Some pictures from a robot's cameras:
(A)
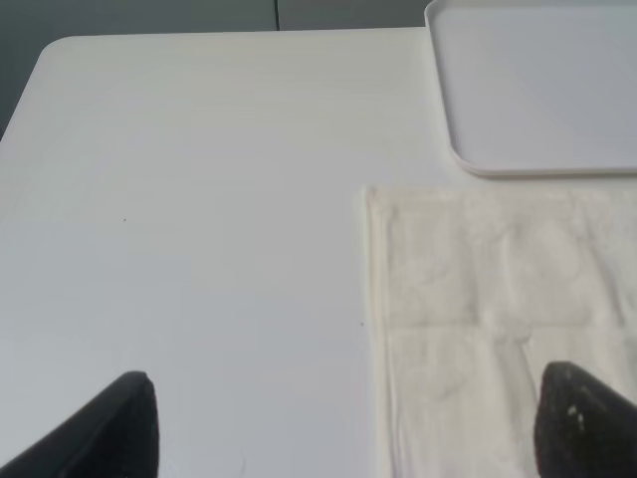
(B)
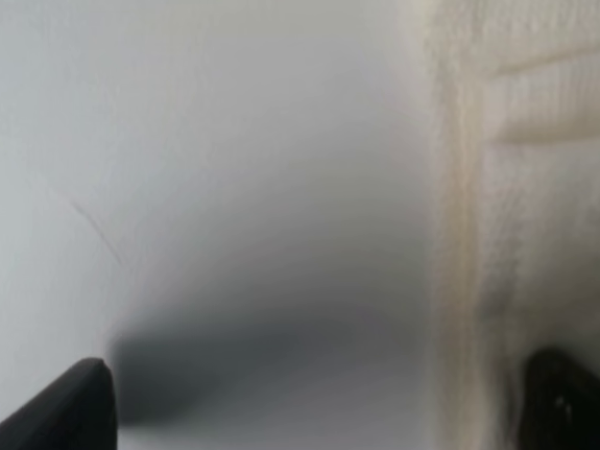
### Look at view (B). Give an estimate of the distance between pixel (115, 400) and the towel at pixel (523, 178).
About 8.1 centimetres apart.

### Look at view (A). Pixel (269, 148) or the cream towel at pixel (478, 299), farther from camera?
Pixel (269, 148) is further away.

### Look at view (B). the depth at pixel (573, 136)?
I'd say 10.1 centimetres.

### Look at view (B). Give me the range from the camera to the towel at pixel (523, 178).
The towel at pixel (523, 178) sits about 10.1 centimetres away.

